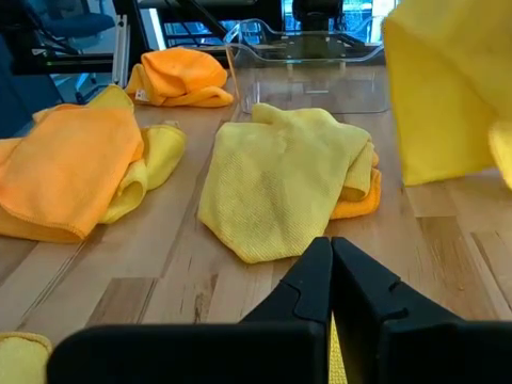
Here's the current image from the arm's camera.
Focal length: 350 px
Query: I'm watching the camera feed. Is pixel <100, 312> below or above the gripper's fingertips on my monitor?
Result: Below.
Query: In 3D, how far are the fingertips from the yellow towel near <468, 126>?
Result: 289 millimetres.
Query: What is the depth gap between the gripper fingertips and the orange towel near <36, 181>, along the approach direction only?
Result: 211 millimetres.
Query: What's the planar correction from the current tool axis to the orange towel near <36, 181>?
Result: 262 millimetres left, 48 millimetres down.
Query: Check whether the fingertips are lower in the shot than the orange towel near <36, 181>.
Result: Yes.
